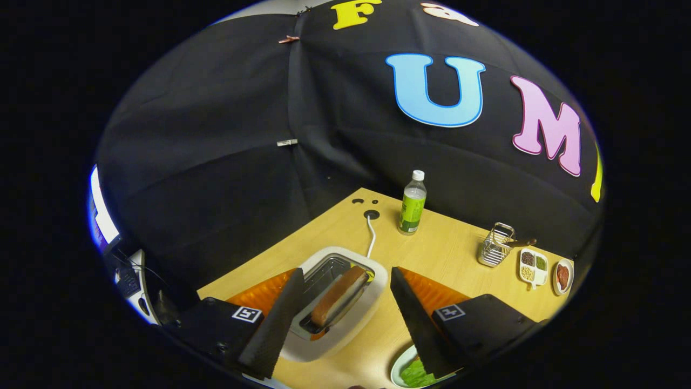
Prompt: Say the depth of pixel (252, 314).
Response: In this image, the depth of pixel (252, 314) is roughly 6.1 centimeters.

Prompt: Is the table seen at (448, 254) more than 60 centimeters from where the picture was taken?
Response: No.

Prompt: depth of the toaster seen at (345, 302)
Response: From the viewpoint of this photo, the toaster seen at (345, 302) is 15.5 centimeters away.

